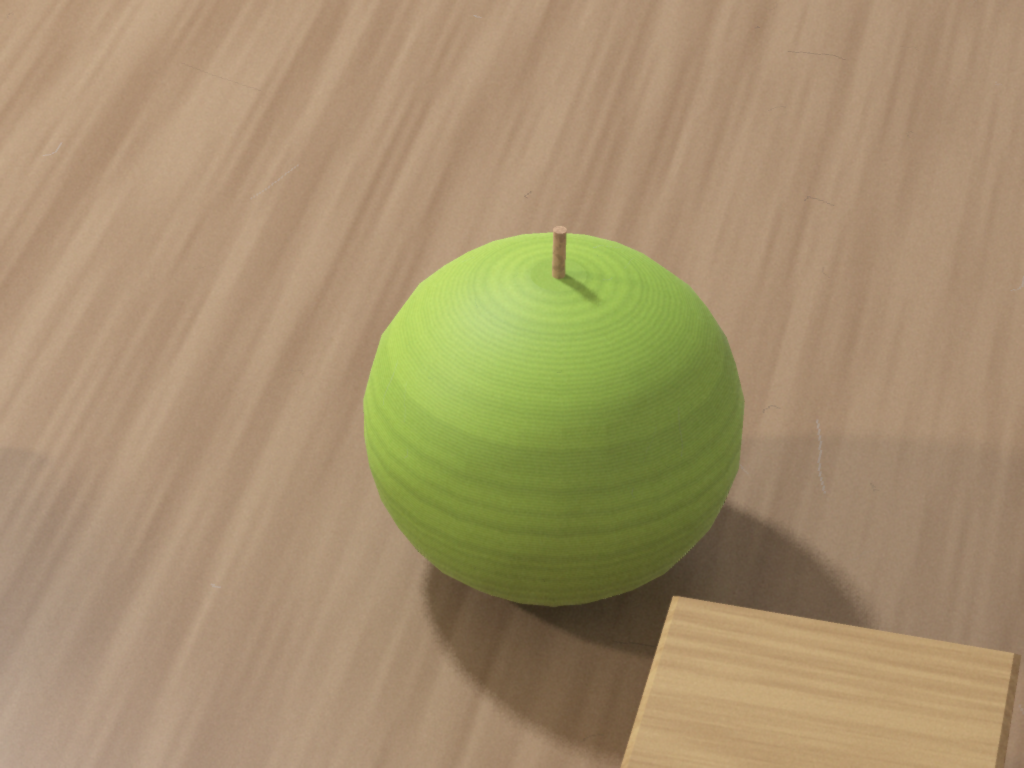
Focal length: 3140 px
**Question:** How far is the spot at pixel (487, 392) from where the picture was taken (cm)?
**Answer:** About 57.2 centimeters.

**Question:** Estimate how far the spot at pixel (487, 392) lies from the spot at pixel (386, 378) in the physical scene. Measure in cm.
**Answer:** About 2.6 centimeters.

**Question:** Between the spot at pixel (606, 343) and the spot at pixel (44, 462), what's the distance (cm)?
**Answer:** About 13.6 centimeters.

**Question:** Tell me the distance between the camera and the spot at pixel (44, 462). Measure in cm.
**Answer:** About 64.6 centimeters.

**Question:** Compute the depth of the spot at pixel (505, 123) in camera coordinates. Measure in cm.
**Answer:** About 75.4 centimeters.

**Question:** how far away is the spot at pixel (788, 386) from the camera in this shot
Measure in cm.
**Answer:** About 67.1 centimeters.

